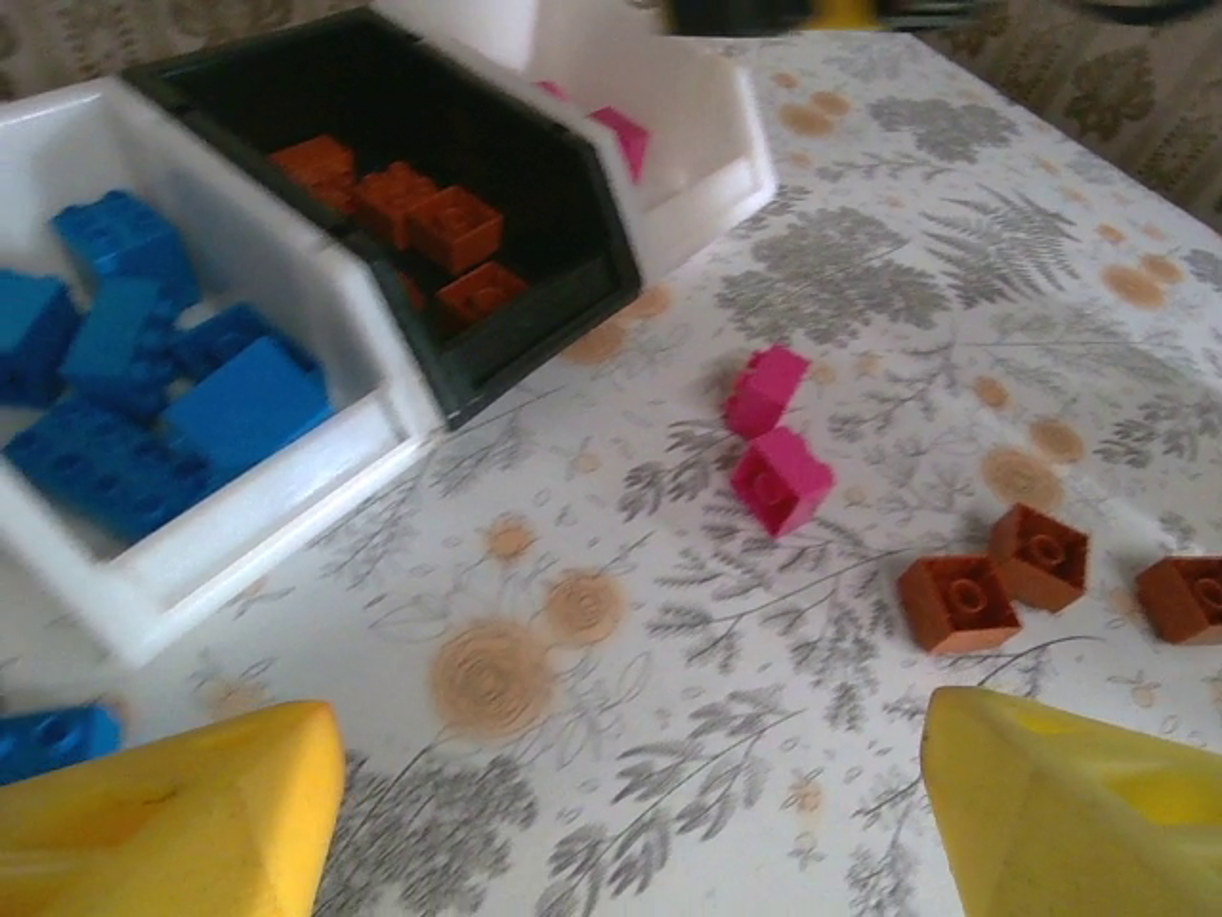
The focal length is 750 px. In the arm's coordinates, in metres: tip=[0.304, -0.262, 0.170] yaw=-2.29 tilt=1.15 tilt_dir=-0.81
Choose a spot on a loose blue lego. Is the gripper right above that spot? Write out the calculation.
Loose blue lego: pixel (48, 738)
Where the gripper would land: below the picture
Gap right in the picture ≈ -0.134 m
Gap up in the picture ≈ 0.036 m
Picture right, in the arm's axes = (cos(yaw), sin(yaw)) = (cos(-2.29), sin(-2.29)) = (-0.659, -0.752)
Picture up, in the arm's axes = (-sin(yaw), cos(yaw)) = (0.752, -0.659)
Move = gap right × picture right + gap up × picture up = -0.134 × (-0.659, -0.752) + 0.036 × (0.752, -0.659) = (0.115, 0.077) m
Target = tip + move = (0.304, -0.262) + (0.115, 0.077) = (0.419, -0.185) m
Distance to move = √(0.115² + 0.077²) = 0.138 m
Lined up (within 0.02 m)? 0.138 ≥ 0.02, so no
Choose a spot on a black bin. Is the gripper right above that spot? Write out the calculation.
Black bin: pixel (573, 268)
Where the gripper would land: below the picture
Gap right in the picture ≈ -0.001 m
Gap up in the picture ≈ 0.228 m
Picture right, in the arm's axes = (cos(yaw), sin(yaw)) = (cos(-2.29), sin(-2.29)) = (-0.659, -0.752)
Picture up, in the arm's axes = (-sin(yaw), cos(yaw)) = (0.752, -0.659)
Move = gap right × picture right + gap up × picture up = -0.001 × (-0.659, -0.752) + 0.228 × (0.752, -0.659) = (0.172, -0.150) m
Target = tip + move = (0.304, -0.262) + (0.172, -0.150) = (0.476, -0.412) m
Distance to move = √(0.172² + (-0.150)²) = 0.228 m
Lined up (within 0.02 m)? 0.228 ≥ 0.02, so no
